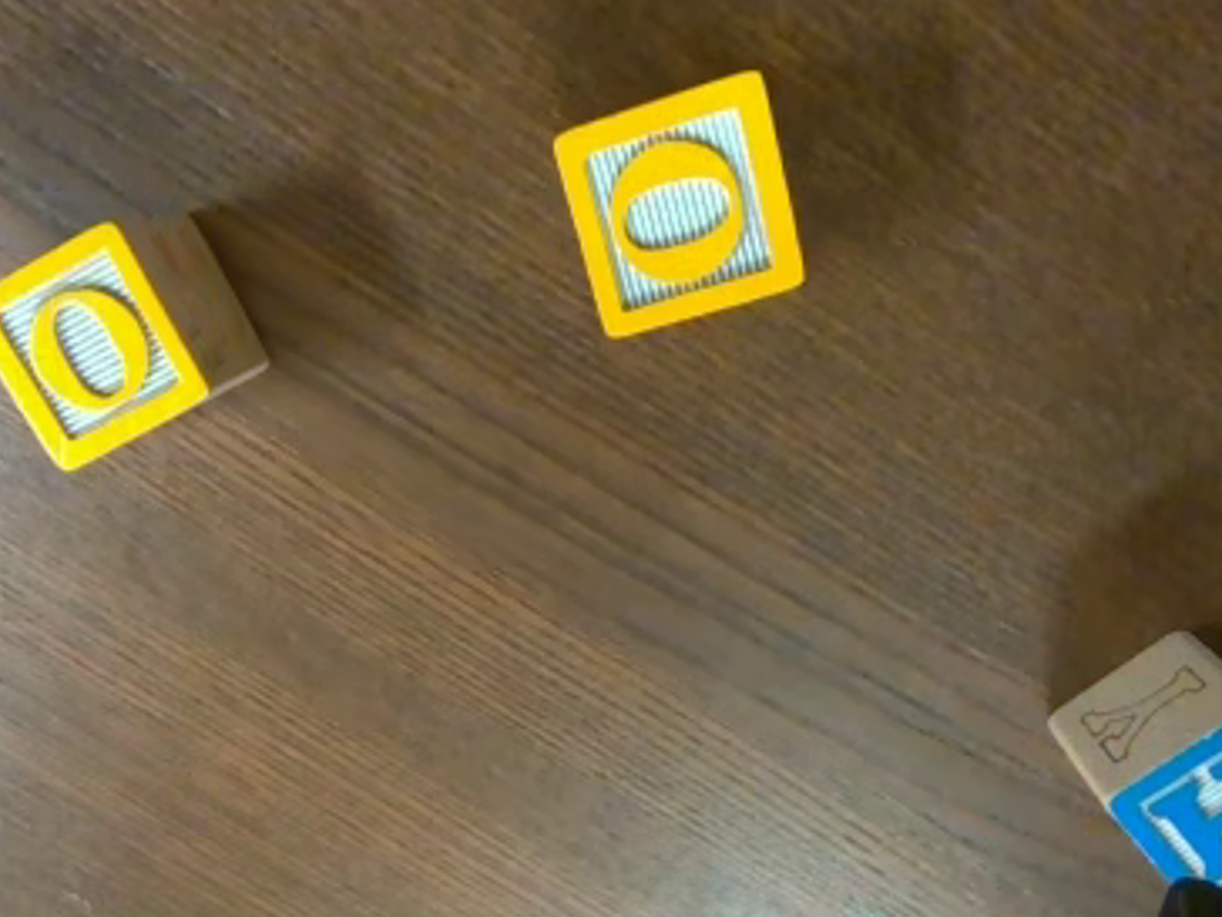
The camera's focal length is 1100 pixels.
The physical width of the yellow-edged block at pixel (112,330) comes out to 3.9 cm.
